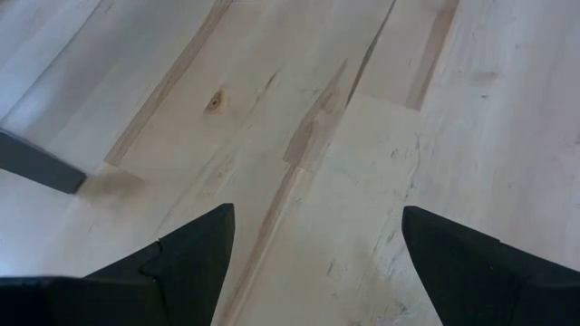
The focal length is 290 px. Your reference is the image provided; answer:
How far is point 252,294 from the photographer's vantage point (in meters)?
0.151

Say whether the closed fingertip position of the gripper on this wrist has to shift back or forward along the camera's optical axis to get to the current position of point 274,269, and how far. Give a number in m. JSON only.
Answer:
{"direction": "forward", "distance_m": 0.045}

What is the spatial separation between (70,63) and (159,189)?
13.6 centimetres

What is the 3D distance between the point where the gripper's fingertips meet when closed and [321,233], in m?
0.053

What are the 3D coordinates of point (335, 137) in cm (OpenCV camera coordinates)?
(2.6, -1.8, 18.0)

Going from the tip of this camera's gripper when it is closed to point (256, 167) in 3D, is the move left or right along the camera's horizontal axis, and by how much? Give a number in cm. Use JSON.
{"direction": "left", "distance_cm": 3.2}

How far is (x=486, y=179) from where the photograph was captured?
16.3 centimetres

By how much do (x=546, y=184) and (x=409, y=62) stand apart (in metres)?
0.107

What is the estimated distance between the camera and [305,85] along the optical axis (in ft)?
0.644

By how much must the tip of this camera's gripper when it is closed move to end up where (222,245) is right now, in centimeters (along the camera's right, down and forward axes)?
(-3.2, 0.6, -1.7)

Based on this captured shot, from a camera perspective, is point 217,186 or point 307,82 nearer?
point 217,186

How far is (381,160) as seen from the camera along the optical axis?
17.2cm

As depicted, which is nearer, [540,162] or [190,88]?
[540,162]

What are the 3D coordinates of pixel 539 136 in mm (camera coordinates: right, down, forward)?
(144, -17, 170)

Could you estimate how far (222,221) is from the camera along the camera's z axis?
91mm

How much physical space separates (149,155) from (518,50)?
0.252m

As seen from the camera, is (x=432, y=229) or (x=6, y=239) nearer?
(x=432, y=229)

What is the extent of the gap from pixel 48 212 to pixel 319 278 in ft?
0.550

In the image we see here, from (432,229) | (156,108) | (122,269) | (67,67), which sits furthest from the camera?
(67,67)

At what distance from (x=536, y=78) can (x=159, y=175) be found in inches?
9.64

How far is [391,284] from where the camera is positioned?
0.483 feet

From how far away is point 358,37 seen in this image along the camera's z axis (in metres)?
0.208

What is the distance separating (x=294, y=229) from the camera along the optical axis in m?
0.162

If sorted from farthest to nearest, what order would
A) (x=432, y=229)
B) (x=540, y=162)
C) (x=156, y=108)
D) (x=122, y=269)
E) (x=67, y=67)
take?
(x=67, y=67) → (x=156, y=108) → (x=540, y=162) → (x=432, y=229) → (x=122, y=269)

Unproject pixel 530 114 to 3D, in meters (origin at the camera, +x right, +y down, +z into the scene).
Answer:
(0.144, -0.031, 0.175)

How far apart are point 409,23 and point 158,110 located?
0.187 metres

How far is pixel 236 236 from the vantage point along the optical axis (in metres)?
0.163
